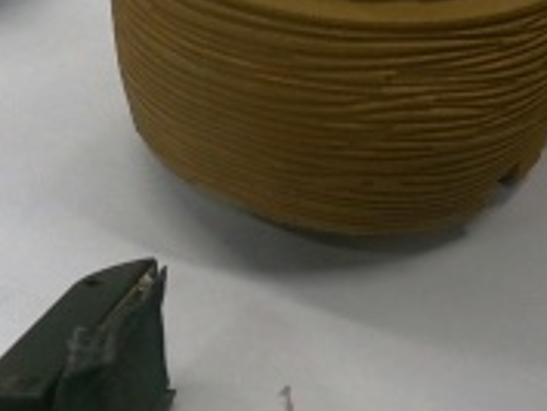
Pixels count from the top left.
Of point column 341, row 270 and point column 288, row 38, the one sitting further away is point column 341, row 270.
Of point column 313, row 88 and point column 162, row 177, the one sitting further away is point column 162, row 177.
Of point column 81, row 400 and point column 261, row 171, the one sitting further away is point column 261, row 171.
